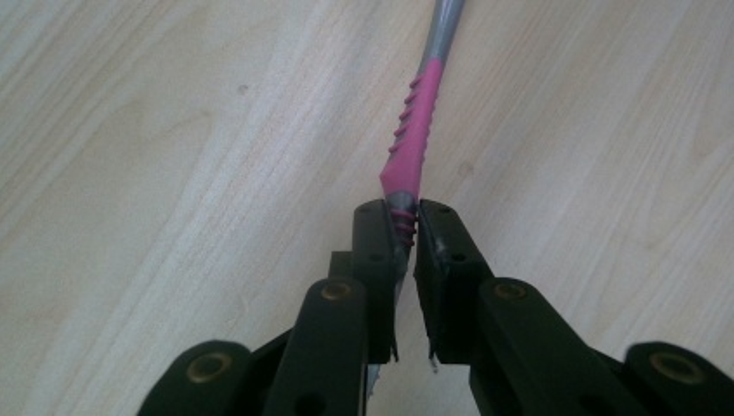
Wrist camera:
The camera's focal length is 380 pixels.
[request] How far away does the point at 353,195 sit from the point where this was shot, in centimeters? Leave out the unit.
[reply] 13.7
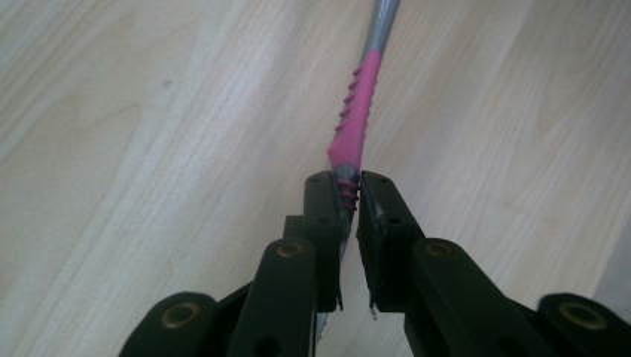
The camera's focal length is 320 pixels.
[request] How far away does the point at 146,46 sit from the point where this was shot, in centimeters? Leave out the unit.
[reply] 13.2
